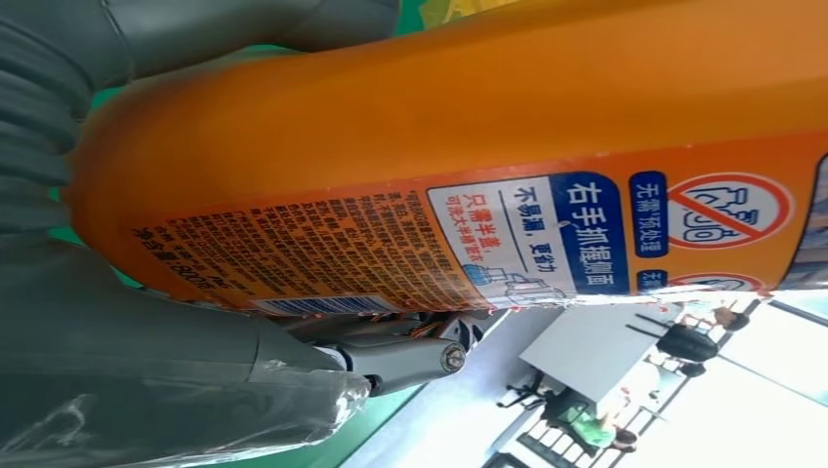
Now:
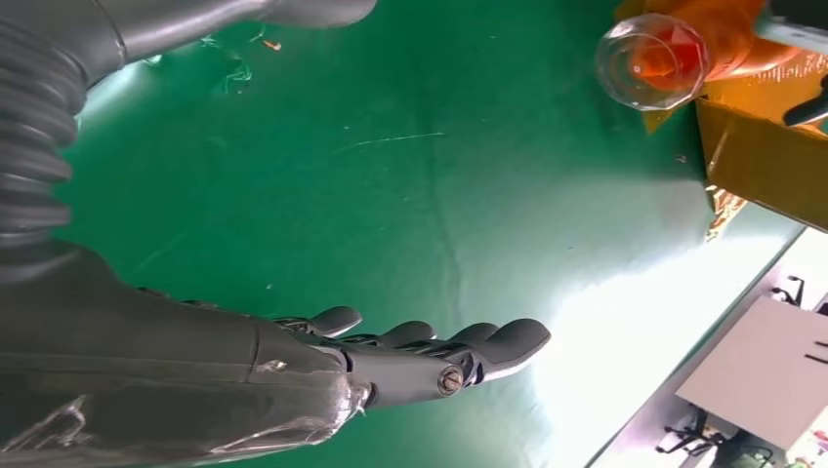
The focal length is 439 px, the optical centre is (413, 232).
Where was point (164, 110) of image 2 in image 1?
out of view
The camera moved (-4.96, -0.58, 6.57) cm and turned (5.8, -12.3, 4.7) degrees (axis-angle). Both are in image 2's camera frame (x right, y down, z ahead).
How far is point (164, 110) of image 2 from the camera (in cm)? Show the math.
Same point in image 1: out of view, so can't triangulate
Estimated depth ≈ 13.8 cm
